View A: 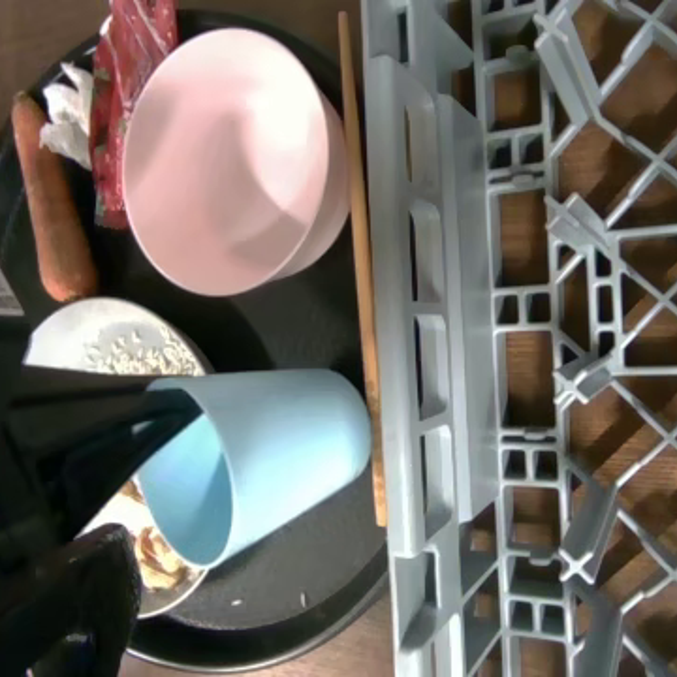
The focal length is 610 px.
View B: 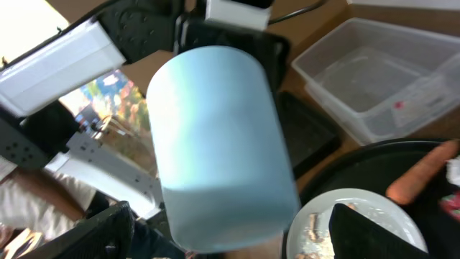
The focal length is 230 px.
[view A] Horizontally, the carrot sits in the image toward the left.
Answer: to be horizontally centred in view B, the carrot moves left.
